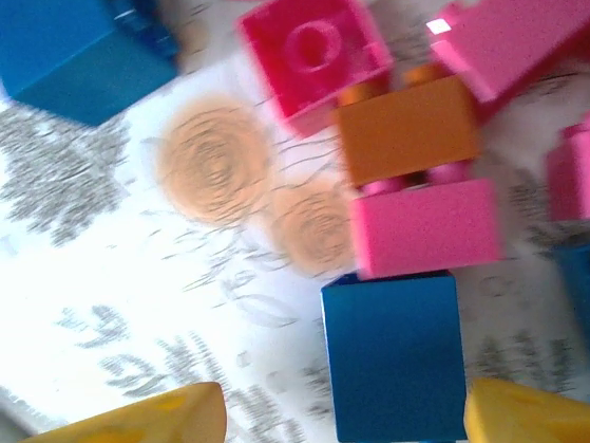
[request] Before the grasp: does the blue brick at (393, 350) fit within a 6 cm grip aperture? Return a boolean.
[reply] True
